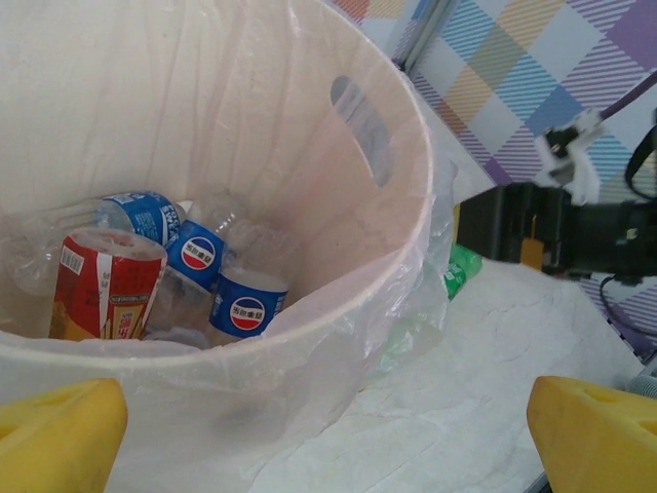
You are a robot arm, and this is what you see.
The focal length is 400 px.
tool tip to the blue-labelled bottle at pixel 246,308 along axis = 0.200m
required lateral move for the blue-labelled bottle at pixel 246,308 = left
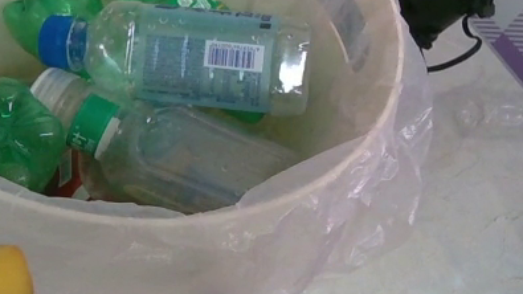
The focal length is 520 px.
tool tip to the blue-cap bottle at pixel 187,56 along axis = 0.195m
required lateral move for the blue-cap bottle at pixel 187,56 = left
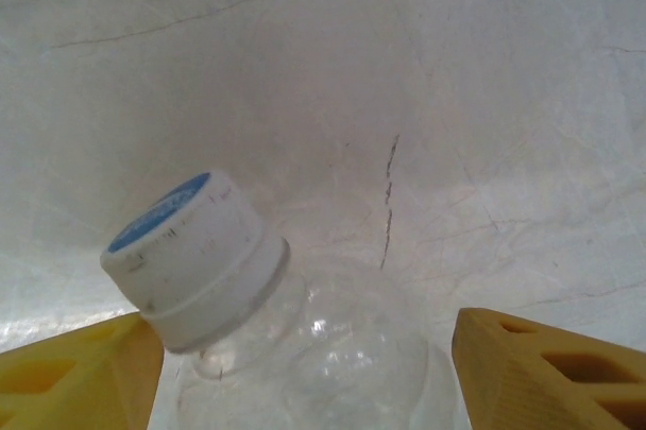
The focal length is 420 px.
required lateral move for the blue-topped cap at pixel 184,240 = left
